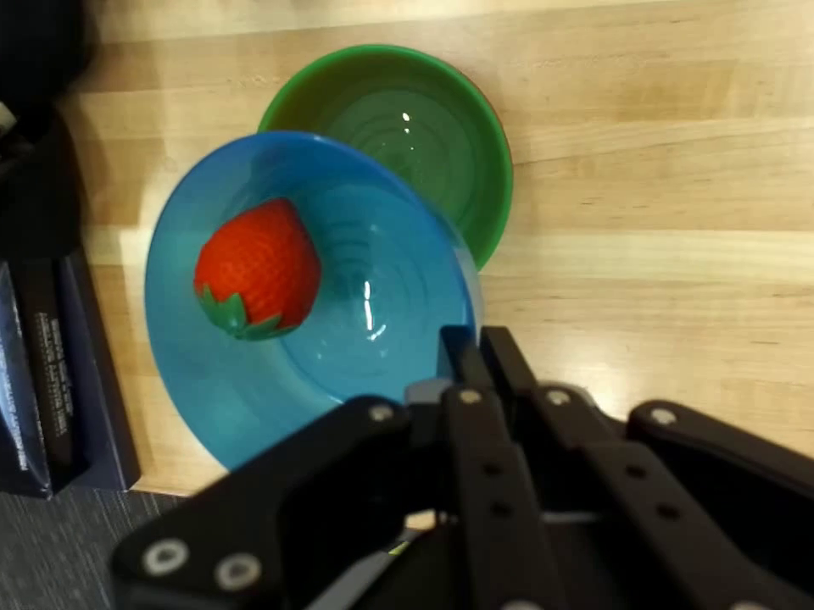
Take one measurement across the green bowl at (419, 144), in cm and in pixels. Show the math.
True size ~ 11.8 cm
Edge pixels: (305, 67), (512, 197)
Apparent size = sqrt((512 - 305)**2 + (197 - 67)**2) = 244 px
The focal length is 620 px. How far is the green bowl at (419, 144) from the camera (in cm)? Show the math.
Distance from the camera = focal length * true size / apparent size = 620 * 11.8 / 244 = 30.0 cm
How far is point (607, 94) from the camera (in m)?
0.300
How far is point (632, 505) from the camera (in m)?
0.088
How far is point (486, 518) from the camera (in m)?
0.085
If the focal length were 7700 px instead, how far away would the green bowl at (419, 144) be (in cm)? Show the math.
Distance from the camera = focal length * true size / apparent size = 7700 * 11.8 / 244 = 372.4 cm
